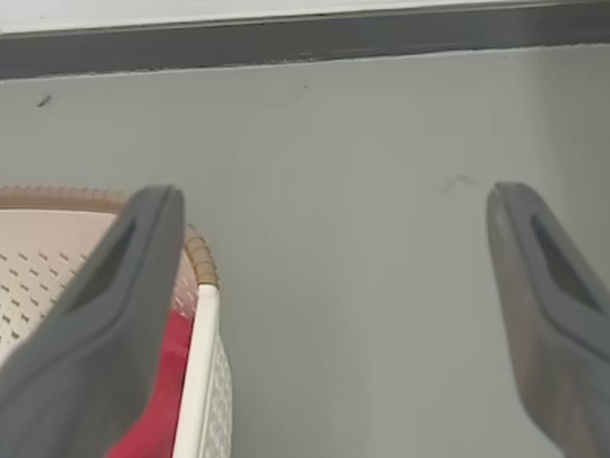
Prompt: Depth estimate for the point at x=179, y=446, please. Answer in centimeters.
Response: 31.5 centimeters from the camera.

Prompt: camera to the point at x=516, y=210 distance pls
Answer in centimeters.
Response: Depth: 10.0 centimeters.

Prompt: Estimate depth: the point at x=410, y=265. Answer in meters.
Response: I'd estimate 0.516 meters.

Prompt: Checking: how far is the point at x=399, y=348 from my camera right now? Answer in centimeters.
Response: Close to 48.7 centimeters.

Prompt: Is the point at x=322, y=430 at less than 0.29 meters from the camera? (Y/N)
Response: N.

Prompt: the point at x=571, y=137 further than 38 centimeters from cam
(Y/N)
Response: Y.

